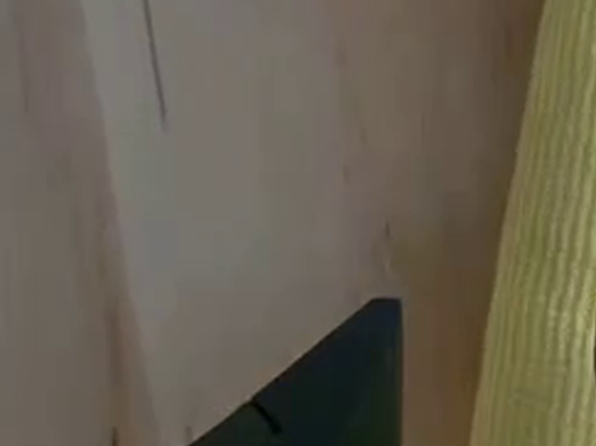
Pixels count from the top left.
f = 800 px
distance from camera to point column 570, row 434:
11 cm
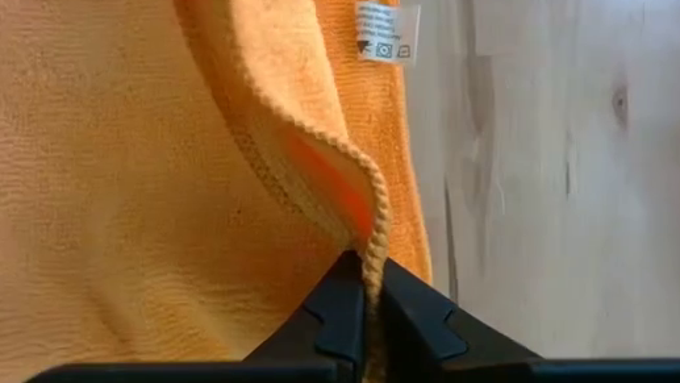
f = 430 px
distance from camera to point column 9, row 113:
13 cm
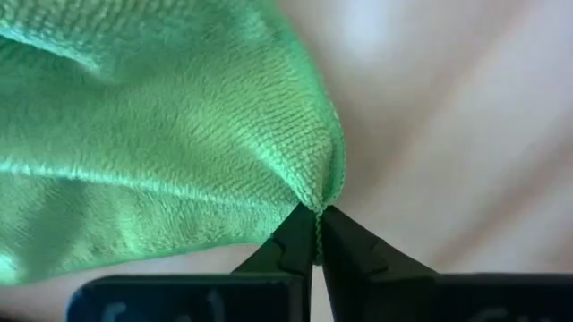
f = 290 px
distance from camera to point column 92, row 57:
10 cm
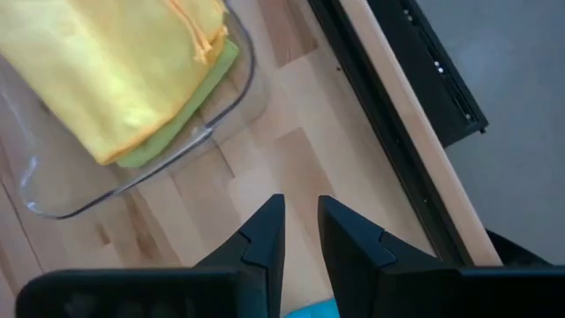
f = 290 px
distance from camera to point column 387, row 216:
24 cm
